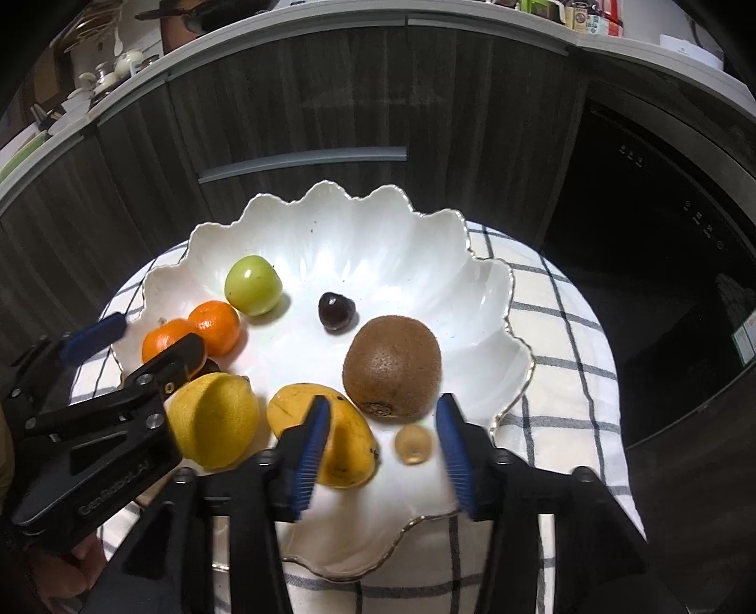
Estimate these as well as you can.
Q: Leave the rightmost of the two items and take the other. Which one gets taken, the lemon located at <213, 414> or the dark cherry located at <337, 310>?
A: the lemon
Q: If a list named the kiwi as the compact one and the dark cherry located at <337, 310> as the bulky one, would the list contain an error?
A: yes
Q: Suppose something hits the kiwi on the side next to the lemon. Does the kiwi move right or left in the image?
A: right
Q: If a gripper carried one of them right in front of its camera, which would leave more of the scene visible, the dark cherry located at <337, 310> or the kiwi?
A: the dark cherry
